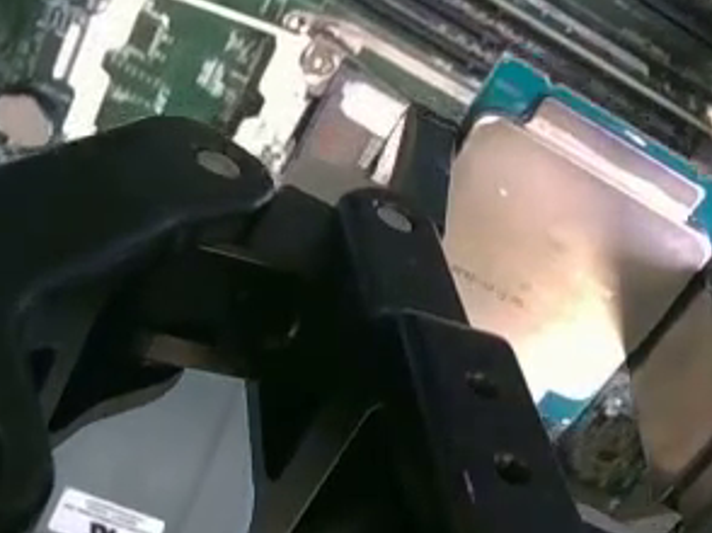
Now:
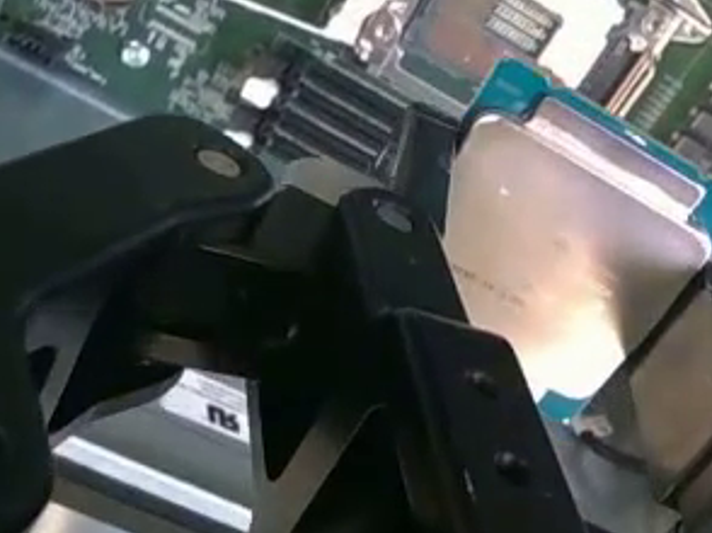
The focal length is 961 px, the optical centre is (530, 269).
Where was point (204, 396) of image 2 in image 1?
[89, 514]
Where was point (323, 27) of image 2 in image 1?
hidden
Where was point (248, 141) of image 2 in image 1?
hidden
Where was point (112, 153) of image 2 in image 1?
on the gripper
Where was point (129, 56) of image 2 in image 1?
hidden
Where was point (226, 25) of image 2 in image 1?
hidden
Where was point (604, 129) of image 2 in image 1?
moved
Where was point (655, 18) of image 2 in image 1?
hidden
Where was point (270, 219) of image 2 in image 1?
on the gripper
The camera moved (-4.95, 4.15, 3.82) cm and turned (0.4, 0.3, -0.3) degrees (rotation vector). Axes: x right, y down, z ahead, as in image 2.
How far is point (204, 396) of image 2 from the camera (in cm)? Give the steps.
Same point in image 1: (89, 514)
Lens distortion: small
Corrected for the turn = (89, 514) rotated by (-0.4, -0.3, 0.3) degrees = (81, 519)
Disparity in x = 81 - 204 = -123 px
Pixels from centre = 81 - 530 = -449 px
Depth = (focal length × move right - pixels from centre × move ahead) / disparity = (961 × (-4.95) - (-449) × 3.82) / (-123) = (-4756.95 - (-1715.18)) / (-123) = -3041.77 / (-123) = 24.7 cm
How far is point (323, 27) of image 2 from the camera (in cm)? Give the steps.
Same point in image 1: hidden, so can't triangulate
Depth ≈ 29.7 cm
